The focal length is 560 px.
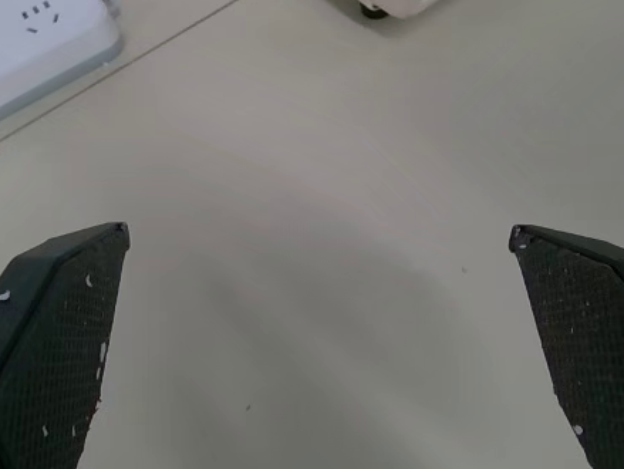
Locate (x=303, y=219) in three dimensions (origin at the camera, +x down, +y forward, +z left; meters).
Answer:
(-0.006, 0.229, 0.004)

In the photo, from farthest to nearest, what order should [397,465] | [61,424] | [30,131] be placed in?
[30,131] > [397,465] > [61,424]

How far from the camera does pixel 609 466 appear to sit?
78 mm

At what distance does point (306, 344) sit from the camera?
0.20 m

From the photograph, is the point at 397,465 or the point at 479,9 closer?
the point at 397,465

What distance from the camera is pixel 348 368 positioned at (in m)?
0.19

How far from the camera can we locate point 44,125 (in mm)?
268

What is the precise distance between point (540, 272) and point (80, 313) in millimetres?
73

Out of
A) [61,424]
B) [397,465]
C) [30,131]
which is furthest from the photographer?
[30,131]

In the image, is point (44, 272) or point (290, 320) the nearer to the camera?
point (44, 272)

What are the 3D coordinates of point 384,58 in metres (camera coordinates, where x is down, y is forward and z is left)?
(-0.084, 0.266, -0.034)

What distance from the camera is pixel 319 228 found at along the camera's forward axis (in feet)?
0.74

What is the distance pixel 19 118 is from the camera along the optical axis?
0.27m

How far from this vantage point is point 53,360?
68 mm

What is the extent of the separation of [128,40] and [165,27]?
2.1 centimetres

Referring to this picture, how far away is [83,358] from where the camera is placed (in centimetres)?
7.8

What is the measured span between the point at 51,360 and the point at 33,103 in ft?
0.83

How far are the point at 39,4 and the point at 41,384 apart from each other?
0.901 feet

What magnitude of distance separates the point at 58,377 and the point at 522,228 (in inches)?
3.14

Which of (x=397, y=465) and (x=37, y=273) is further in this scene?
(x=397, y=465)

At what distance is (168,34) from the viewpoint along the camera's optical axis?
0.29m

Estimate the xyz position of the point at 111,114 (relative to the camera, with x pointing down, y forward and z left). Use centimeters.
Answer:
(-5.9, 26.7, 9.9)
